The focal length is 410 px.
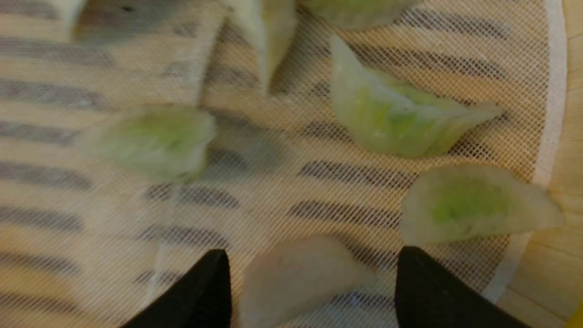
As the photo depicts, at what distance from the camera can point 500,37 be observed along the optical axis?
0.141 meters

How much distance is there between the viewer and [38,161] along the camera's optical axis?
142mm

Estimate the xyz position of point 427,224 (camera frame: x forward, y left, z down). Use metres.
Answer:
(0.138, -0.042, 0.018)

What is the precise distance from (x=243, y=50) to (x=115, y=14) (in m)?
0.044

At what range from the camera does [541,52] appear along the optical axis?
14.0 cm

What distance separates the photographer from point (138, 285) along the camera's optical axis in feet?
0.466

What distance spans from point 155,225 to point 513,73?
133mm

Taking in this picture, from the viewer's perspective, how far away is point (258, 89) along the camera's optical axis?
141 millimetres

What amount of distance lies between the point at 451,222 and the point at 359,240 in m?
0.031

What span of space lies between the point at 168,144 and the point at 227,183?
0.076 feet

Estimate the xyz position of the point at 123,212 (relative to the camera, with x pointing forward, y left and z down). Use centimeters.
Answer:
(14.3, 6.1, 1.4)

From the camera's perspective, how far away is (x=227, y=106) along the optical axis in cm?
14.1

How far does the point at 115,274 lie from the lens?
142 millimetres

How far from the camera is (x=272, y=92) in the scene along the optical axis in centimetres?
14.1

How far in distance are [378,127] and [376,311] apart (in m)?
0.063

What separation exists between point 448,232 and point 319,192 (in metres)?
0.044

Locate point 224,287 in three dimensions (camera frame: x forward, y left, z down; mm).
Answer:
(107, 20, 30)

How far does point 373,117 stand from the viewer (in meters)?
0.129
